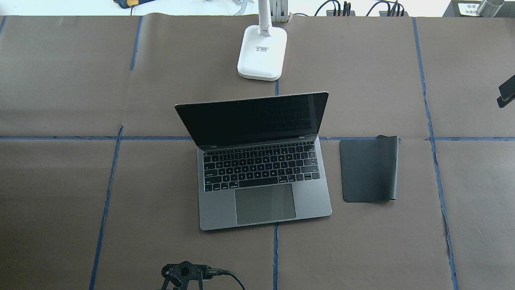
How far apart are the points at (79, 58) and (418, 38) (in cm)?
96.1
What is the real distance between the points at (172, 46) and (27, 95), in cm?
40.2
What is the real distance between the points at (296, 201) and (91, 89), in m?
0.628
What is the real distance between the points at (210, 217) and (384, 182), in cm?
42.3
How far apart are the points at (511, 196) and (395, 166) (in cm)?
28.7
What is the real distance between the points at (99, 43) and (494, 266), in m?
1.173
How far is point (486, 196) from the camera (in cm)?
85.1
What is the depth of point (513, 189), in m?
0.856
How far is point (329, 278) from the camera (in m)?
0.780
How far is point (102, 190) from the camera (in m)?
0.846
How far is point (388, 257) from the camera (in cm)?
79.4
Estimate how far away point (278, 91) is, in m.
0.949
